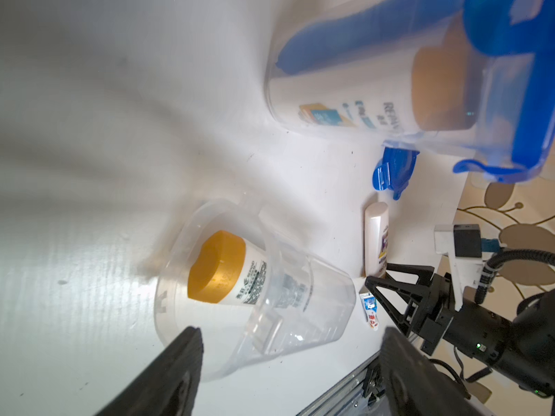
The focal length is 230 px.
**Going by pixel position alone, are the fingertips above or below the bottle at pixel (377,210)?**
below

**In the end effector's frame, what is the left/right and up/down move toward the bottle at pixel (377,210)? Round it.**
right 11 centimetres, then down 5 centimetres

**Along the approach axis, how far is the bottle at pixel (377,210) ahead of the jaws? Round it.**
21 centimetres

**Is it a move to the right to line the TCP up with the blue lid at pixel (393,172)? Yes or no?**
yes

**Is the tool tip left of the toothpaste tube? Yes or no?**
yes

